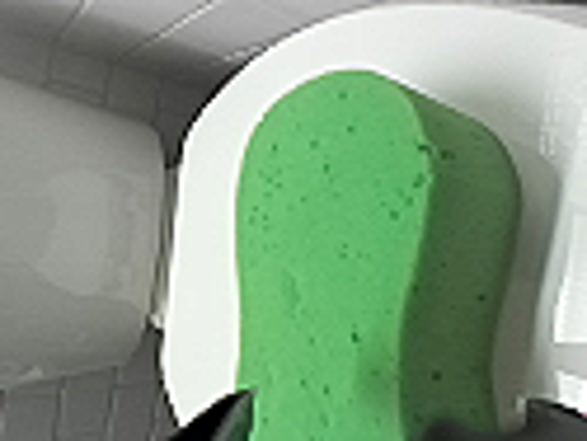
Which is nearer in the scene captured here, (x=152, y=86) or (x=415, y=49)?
(x=415, y=49)

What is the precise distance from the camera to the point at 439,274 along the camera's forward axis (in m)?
0.134

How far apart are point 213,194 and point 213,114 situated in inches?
3.02

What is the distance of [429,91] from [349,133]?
74 mm

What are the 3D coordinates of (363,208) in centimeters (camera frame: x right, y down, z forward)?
(2.5, -0.4, 14.3)

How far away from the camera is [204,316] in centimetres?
35.5

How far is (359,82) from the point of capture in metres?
0.150

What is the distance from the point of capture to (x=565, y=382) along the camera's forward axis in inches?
5.50

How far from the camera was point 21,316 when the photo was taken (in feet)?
1.493

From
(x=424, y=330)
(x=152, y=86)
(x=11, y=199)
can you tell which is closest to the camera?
(x=424, y=330)

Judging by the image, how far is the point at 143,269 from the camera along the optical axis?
52.3 centimetres

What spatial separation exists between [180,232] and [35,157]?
0.195 m

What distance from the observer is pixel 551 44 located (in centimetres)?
15.7

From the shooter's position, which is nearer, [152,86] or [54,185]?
[54,185]

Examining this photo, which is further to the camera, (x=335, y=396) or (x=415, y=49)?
(x=415, y=49)

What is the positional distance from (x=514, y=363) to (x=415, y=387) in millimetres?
50

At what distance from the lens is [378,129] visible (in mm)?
142

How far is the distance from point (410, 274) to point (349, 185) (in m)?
0.041

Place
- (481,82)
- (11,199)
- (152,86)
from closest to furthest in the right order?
(481,82)
(11,199)
(152,86)

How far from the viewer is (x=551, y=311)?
0.146 metres

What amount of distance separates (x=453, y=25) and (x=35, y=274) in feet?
1.529

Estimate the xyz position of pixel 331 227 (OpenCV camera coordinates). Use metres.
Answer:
(0.014, 0.003, 0.155)

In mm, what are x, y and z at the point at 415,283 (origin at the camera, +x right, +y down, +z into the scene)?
(39, 20, 128)
